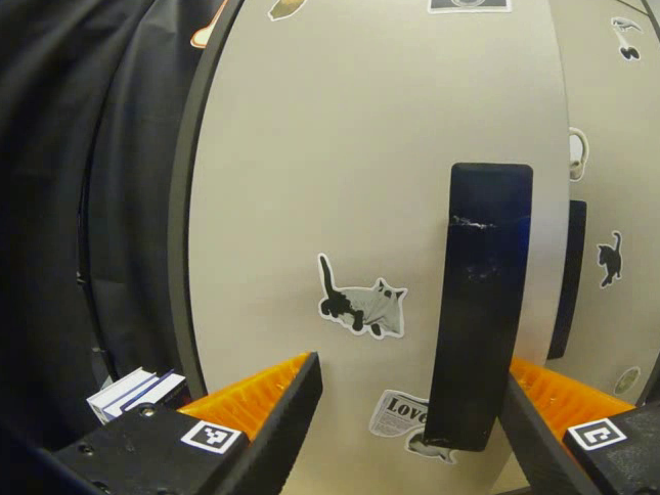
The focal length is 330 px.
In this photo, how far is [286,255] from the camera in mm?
164

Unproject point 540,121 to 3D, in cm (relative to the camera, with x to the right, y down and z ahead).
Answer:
(8.6, -5.9, 10.5)

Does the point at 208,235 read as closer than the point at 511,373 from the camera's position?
No

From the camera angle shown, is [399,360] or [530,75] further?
[399,360]

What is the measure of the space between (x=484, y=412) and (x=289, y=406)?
7.7 cm

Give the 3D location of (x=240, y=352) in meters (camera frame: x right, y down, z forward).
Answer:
(-0.056, 0.072, 0.185)

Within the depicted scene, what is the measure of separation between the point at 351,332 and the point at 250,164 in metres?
0.112

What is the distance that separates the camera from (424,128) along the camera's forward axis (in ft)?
0.422

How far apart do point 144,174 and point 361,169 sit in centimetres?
56.8

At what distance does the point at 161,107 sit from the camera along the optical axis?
0.531 meters

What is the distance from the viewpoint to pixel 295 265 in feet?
0.533

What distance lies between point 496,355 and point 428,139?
0.105 meters

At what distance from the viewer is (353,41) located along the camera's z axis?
140mm

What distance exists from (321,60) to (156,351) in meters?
0.704

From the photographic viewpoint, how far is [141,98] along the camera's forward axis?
0.514 m

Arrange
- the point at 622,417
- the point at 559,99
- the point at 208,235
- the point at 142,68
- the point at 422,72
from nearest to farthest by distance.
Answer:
the point at 622,417 → the point at 559,99 → the point at 422,72 → the point at 208,235 → the point at 142,68

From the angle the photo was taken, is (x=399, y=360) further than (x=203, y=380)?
No

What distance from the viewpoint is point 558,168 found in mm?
104

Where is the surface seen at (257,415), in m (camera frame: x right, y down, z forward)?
(-0.028, 0.066, 0.099)

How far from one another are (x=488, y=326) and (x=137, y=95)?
2.325 ft

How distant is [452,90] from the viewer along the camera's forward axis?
121 mm

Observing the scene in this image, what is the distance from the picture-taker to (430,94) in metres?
0.126

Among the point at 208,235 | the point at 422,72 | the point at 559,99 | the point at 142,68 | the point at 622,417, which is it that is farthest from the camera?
the point at 142,68
